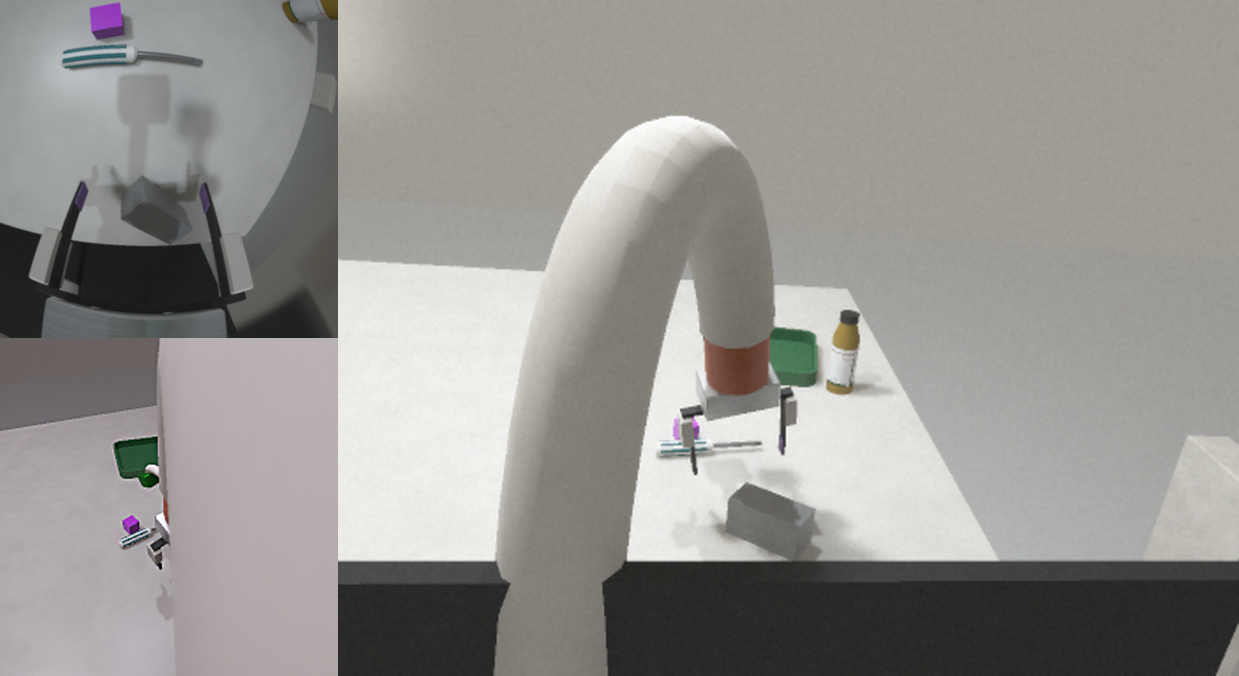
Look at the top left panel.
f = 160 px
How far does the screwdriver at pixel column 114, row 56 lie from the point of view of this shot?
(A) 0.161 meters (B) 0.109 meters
B
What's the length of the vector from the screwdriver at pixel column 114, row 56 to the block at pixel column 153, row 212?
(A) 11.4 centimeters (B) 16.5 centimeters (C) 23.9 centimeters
B
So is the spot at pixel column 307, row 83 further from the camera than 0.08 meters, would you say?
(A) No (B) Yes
B
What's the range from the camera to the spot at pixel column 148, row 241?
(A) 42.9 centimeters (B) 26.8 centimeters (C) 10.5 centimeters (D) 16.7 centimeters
B
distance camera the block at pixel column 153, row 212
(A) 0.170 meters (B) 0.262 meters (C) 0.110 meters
A
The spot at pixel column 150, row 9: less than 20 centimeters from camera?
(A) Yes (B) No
A
